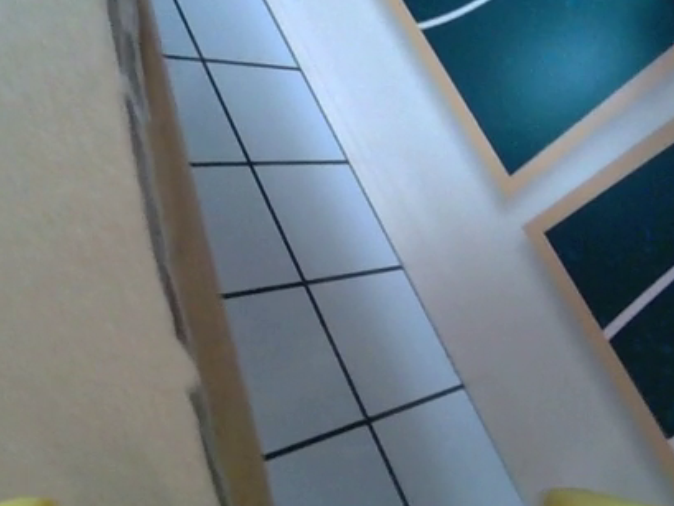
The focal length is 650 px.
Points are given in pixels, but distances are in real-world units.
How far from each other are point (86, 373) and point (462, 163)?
0.373 meters

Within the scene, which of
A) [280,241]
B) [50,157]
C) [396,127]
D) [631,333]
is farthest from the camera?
[396,127]

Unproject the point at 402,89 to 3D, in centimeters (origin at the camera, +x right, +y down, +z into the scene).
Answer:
(4.8, -12.0, 49.5)

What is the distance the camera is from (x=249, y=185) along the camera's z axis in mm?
461

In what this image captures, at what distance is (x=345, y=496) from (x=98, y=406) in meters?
0.273

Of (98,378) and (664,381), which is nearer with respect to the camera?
(98,378)

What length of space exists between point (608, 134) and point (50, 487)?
1.155 ft

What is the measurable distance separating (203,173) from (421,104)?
0.543ft

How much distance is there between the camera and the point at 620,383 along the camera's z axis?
1.293 feet

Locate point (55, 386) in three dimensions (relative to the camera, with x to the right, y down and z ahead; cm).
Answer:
(-6.0, 2.8, 13.3)

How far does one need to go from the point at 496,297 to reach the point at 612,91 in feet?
0.476

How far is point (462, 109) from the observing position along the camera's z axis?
458mm

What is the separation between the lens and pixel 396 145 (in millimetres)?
503

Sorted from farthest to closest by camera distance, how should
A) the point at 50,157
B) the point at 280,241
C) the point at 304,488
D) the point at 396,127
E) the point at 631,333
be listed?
the point at 396,127
the point at 280,241
the point at 631,333
the point at 304,488
the point at 50,157

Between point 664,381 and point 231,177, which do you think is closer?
point 664,381

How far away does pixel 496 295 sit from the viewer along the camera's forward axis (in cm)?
45.0

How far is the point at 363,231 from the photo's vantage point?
1.650ft

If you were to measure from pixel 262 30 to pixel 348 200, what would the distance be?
0.588 ft

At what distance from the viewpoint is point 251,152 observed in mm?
480

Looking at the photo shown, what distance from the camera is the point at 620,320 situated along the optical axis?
0.392 m

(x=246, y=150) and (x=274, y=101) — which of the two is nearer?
(x=246, y=150)

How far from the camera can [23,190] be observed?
125 millimetres

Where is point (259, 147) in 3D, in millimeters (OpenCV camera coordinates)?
(-59, -78, 488)
